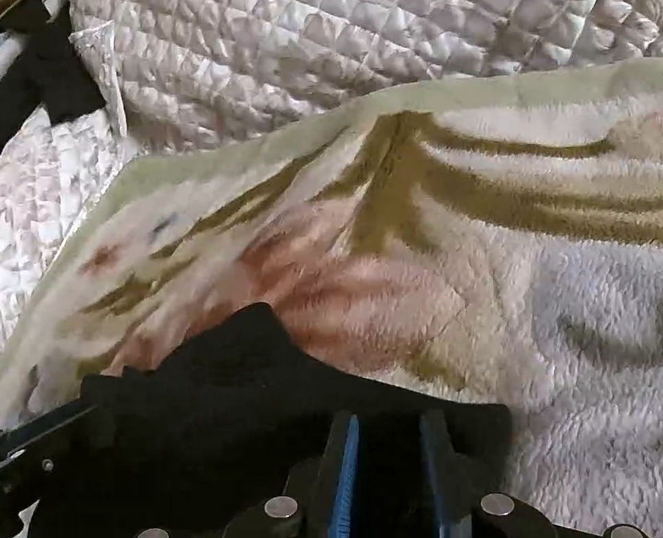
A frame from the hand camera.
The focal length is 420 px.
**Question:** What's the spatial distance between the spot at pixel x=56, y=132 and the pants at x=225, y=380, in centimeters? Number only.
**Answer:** 50.9

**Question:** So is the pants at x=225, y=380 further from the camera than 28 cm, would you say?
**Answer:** no

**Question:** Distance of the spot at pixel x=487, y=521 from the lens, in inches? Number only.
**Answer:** 2.5

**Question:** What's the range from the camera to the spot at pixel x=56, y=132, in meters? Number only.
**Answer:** 0.465

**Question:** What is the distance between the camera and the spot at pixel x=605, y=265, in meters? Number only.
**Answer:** 0.133

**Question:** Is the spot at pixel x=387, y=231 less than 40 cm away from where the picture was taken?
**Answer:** yes

